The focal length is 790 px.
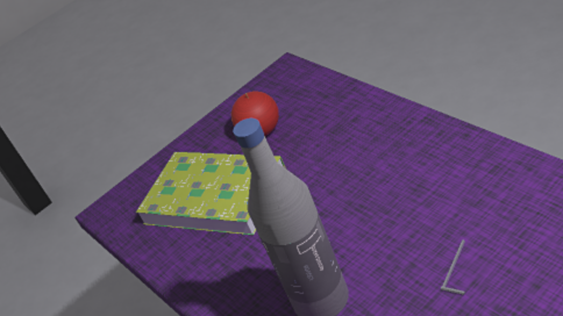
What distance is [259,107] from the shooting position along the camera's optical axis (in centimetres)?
128.5

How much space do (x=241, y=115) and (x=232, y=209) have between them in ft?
0.602

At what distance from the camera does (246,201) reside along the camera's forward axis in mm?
1182

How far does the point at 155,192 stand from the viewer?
4.144ft

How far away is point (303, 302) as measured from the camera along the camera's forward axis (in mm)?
996

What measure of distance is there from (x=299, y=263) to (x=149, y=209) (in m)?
0.372

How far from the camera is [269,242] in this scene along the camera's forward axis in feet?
3.049

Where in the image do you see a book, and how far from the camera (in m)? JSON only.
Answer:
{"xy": [201, 194], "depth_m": 1.224}

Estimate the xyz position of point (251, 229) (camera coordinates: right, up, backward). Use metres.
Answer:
(-0.044, -0.105, -1.167)

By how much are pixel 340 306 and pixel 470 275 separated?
0.551 ft

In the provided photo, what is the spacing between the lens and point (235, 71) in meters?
2.723

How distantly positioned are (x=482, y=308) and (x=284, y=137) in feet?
1.564

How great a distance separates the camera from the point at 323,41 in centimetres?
269.5

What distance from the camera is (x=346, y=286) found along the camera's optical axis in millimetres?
1030

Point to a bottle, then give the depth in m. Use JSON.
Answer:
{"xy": [291, 230], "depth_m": 0.910}

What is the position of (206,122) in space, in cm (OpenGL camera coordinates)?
(-13.4, 6.4, -141.3)
